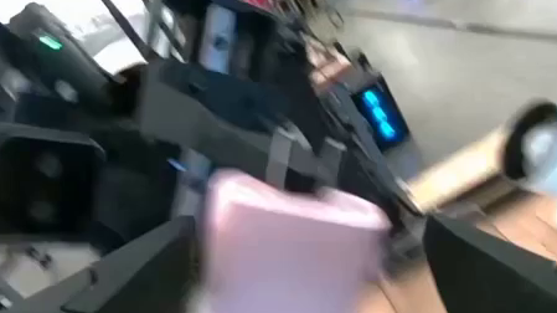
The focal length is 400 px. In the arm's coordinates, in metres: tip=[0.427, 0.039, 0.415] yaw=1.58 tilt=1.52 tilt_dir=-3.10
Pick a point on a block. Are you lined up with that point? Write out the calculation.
Block: pixel (290, 267)
Where the gripper would land if lowered straight down: (315, 233)
Gap right in the image ≈ -0.006 m
Gap up in the image ≈ -0.012 m
Image right, in the arm's axes = (cos(yaw), sin(yaw)) = (cos(1.58), sin(1.58)) = (-0.009, 1.000)
Image up, in the arm's axes = (-sin(yaw), cos(yaw)) = (-1.000, -0.009)
Move = gap right × image right + gap up × image up = -0.006 × (-0.009, 1.000) + (-0.012) × (-1.000, -0.009) = (0.012, -0.006) m
Target = tip + move = (0.427, 0.039) + (0.012, -0.006) = (0.439, 0.033) m
Distance to move = √(0.012² + (-0.006)²) = 0.013 m
Lined up (within 0.02 m)? 0.013 < 0.02, so yes
